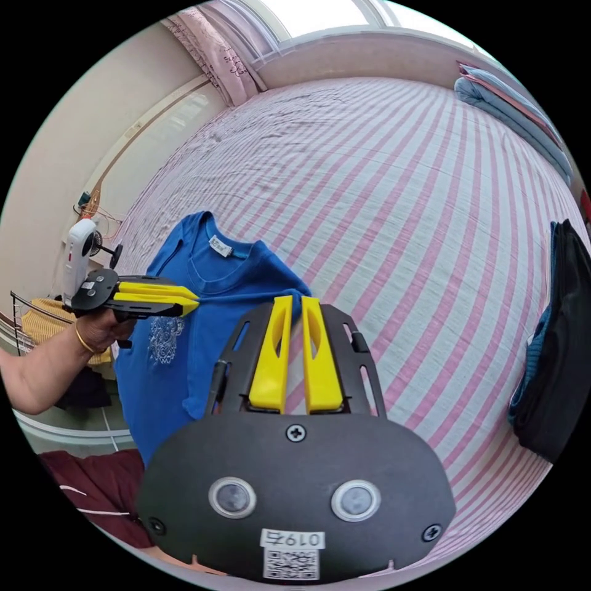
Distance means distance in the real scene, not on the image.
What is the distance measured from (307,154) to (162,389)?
1.954ft

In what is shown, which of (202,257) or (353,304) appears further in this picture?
(202,257)

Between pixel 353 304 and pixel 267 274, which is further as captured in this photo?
pixel 267 274

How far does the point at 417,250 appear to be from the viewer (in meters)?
0.175

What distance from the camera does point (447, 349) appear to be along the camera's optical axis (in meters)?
0.135

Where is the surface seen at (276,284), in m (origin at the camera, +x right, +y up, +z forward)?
(-0.027, 0.020, 0.228)

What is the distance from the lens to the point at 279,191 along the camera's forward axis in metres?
0.291

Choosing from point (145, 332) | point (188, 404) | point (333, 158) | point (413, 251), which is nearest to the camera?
point (413, 251)

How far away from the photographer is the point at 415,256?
174mm

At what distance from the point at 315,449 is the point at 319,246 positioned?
0.224m

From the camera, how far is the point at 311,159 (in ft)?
0.938

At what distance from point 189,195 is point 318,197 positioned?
55.8cm

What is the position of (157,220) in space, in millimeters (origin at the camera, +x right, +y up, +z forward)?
(-640, 365, 590)

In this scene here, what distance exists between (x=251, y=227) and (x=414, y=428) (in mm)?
372

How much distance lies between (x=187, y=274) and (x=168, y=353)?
0.170m

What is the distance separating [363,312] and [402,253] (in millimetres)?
87

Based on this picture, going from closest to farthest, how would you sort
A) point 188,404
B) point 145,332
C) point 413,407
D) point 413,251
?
point 413,407 < point 413,251 < point 188,404 < point 145,332

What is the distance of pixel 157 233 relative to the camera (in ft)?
1.778

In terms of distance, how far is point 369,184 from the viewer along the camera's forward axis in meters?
0.222

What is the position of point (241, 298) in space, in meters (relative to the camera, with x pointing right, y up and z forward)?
(-0.080, 0.002, 0.245)

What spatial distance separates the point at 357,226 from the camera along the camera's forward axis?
0.699ft

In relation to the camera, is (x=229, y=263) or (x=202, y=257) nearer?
(x=229, y=263)

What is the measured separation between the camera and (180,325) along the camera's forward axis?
0.288 metres
